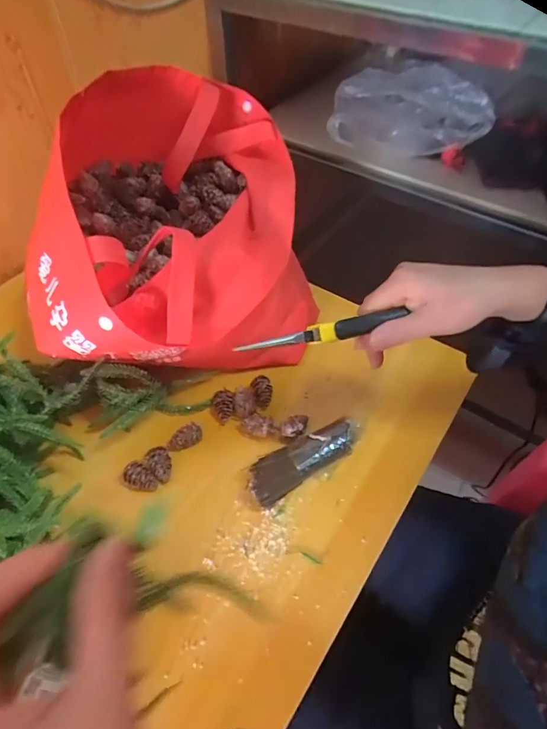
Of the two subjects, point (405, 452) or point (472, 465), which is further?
point (472, 465)

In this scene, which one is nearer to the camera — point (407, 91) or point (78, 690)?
point (78, 690)

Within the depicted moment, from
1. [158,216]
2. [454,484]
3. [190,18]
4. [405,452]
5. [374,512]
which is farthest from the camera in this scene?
[454,484]

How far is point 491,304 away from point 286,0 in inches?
19.52

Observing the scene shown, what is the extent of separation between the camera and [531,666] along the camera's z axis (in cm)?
21.2

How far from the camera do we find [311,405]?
509 mm

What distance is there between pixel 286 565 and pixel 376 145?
2.103 ft

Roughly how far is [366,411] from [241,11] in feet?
1.969

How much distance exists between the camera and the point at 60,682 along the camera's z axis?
146 mm

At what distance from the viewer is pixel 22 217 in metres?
0.614

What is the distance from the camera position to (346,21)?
0.570 metres

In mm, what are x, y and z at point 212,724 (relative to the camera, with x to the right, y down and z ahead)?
(-43, 253, 315)

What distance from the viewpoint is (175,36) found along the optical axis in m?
0.707

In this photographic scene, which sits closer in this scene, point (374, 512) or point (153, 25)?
point (374, 512)

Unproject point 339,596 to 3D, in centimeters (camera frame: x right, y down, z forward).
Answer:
(5.5, 19.5, 37.8)

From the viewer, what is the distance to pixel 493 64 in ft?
2.114

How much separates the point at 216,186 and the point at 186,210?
4.8 cm

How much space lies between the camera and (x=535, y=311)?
35.3 cm

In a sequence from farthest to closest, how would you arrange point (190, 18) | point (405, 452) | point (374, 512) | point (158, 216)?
point (190, 18), point (158, 216), point (405, 452), point (374, 512)

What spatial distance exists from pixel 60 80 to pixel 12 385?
0.413 metres

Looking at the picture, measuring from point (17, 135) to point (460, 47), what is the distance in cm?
57.5

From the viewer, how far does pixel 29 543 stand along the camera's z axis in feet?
1.186

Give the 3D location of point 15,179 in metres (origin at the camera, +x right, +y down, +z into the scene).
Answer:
(-0.332, -0.239, 0.577)
